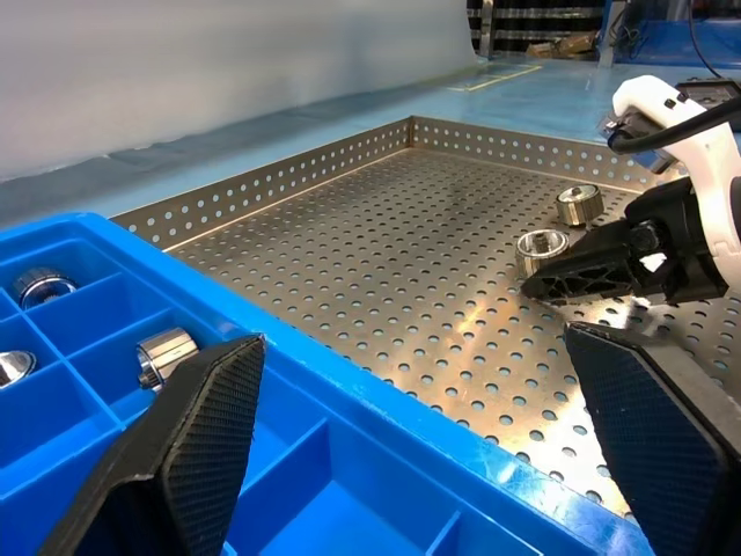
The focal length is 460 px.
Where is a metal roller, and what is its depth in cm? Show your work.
Pixel: (580, 205)
Endpoints: (557, 209), (602, 200)
Apparent span = sqrt((602 - 557)**2 + (209 - 200)**2) = 46 px
Actual span ~ 4.1 cm
Depth = focal length * actual span / apparent span = 460 * 4.1 / 46 = 41.0 cm
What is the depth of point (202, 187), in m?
0.40
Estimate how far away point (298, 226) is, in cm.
42.6
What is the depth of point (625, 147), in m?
0.23
